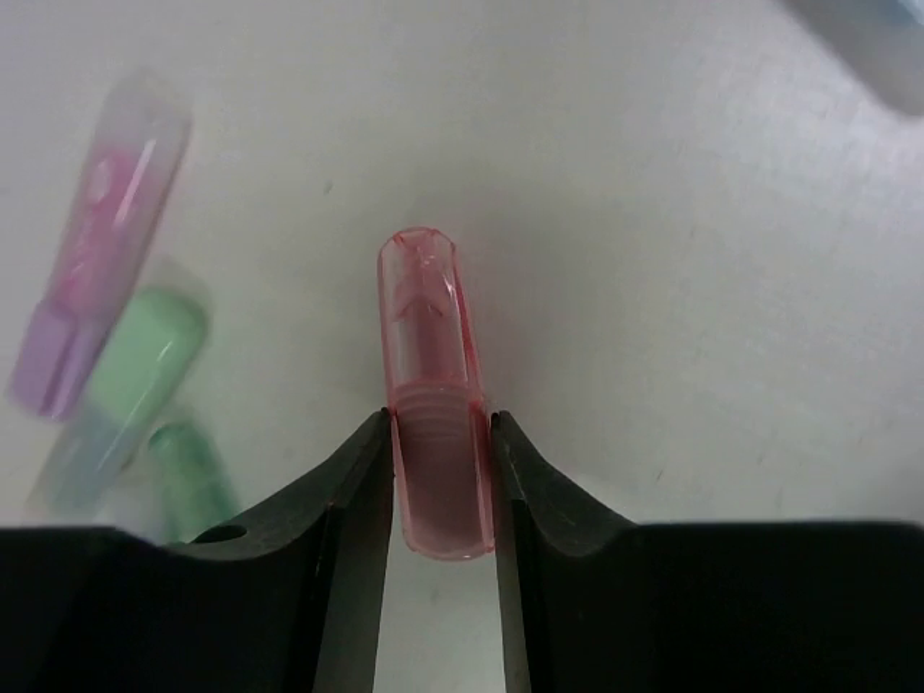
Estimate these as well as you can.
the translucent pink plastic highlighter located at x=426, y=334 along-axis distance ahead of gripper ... 1.5 cm
